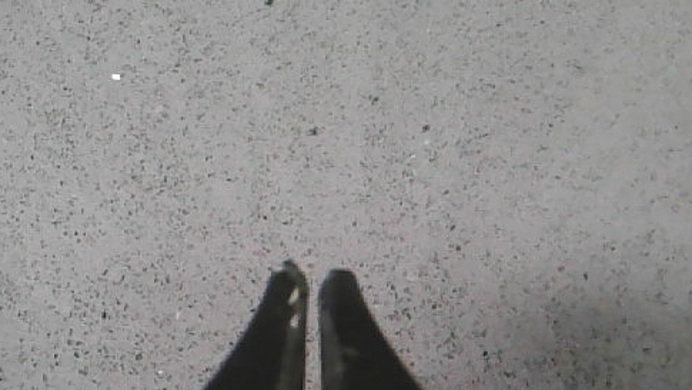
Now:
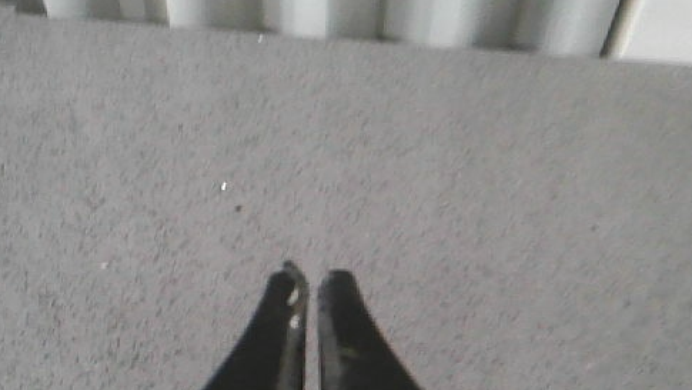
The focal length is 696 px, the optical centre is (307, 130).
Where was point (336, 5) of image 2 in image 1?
out of view
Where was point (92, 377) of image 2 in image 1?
[116, 211]
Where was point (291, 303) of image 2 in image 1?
on the gripper
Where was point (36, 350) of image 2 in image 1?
[50, 181]
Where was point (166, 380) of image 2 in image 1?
[199, 212]
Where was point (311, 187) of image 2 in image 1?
out of view
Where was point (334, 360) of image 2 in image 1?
on the gripper
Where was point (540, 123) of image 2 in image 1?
out of view
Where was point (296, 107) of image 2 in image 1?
out of view
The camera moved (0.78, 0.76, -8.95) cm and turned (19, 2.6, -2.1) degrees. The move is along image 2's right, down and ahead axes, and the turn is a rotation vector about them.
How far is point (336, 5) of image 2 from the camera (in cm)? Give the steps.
Match in image 1: out of view, so can't triangulate
Depth ≈ 65.7 cm
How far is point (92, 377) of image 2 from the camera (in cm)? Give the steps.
Match in image 1: (116, 211)
Lens distortion: small
Corrected for the turn = (116, 211) rotated by (-19, -2.6, 2.1) degrees = (52, 458)
Parallax in y = 458 - 377 = 81 px
Pixels from centre = 458 - 130 = 328 px
Depth = (focal length · move down - pixels from centre · move ahead) / parallax = (696 · 0.76 - 328 · (-8.95)) / 81 = (528.96 - (-2935.6)) / 81 = 3464.56 / 81 = 42.8 cm
